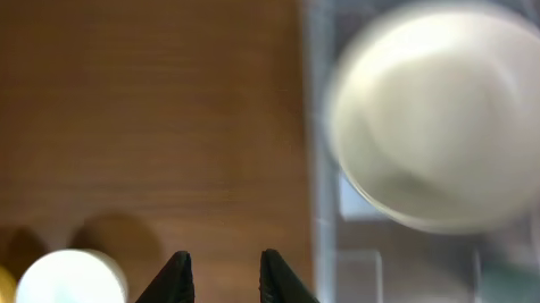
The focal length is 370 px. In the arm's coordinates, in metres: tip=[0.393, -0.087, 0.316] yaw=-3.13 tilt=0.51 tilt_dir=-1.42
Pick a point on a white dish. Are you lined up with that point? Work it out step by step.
White dish: at (453, 120)
Where the gripper would land: (252, 182)
Error right in the picture ~ 0.199 m
Error up in the picture ~ 0.066 m
Picture right, in the arm's axes = (cos(yaw), sin(yaw)) = (cos(-3.13), sin(-3.13)) = (-1.000, -0.012)
Picture up, in the arm's axes = (-sin(yaw), cos(yaw)) = (0.012, -1.000)
Move = error right * picture right + error up * picture up = 0.199 * (-1.000, -0.012) + 0.066 * (0.012, -1.000) = (-0.198, -0.068) m
Target = tip + move = (0.393, -0.087) + (-0.198, -0.068) = (0.195, -0.155) m
Length of the move = sqrt((-0.198)**2 + (-0.068)**2) = 0.209 m
Lined up (within 0.02 m)? 0.209 >= 0.02, so no
